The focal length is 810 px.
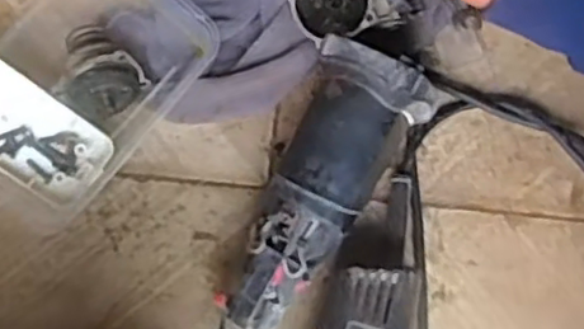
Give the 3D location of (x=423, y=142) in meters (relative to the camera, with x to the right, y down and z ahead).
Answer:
(0.089, -0.015, 0.554)

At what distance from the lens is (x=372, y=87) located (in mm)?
486

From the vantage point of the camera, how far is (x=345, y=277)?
19.33 inches

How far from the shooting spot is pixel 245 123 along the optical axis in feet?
1.84

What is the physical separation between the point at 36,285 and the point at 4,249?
3.2 centimetres

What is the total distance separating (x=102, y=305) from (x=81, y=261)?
0.106ft

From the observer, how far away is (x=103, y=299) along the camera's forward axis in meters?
0.54

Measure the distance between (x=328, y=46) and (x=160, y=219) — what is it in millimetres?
163

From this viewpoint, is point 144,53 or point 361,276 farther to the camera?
point 144,53

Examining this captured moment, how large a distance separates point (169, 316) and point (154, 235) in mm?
54

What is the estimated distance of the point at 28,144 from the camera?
53.1cm

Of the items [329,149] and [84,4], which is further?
[84,4]

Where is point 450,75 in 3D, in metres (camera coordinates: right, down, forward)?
(0.109, -0.061, 0.561)

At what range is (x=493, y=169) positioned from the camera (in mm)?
550

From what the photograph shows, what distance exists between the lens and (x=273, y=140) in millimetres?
557

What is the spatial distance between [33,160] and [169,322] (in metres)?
0.14

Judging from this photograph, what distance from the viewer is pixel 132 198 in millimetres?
551

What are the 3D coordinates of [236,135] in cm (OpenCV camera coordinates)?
(-3.8, -2.0, 55.8)

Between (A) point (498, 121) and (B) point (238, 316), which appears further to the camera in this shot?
(A) point (498, 121)

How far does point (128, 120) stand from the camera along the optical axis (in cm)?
54.9

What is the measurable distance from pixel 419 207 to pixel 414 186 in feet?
0.05
